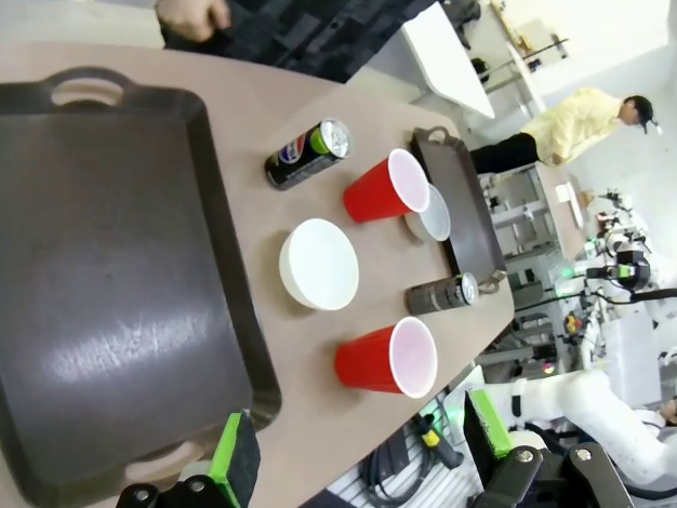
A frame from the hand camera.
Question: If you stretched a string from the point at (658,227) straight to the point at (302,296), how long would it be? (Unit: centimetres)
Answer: Straight line: 441.6 cm.

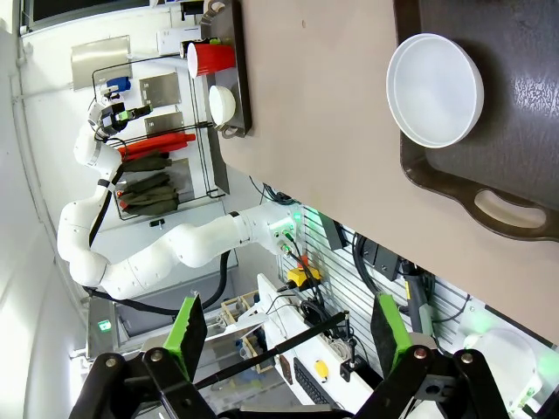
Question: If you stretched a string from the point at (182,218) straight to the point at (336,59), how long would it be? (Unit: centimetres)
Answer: Straight line: 395.7 cm.

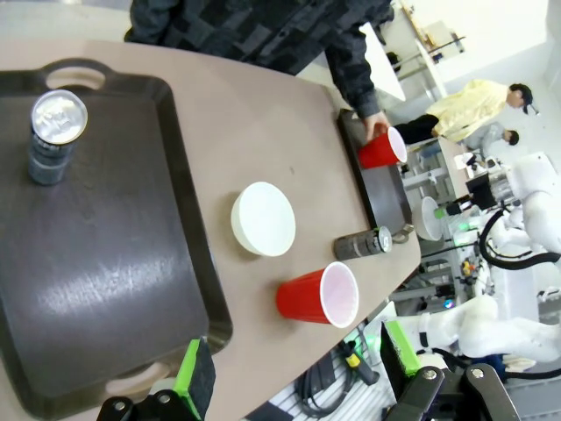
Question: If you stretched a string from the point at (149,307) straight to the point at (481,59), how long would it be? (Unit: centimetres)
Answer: Straight line: 386.4 cm.

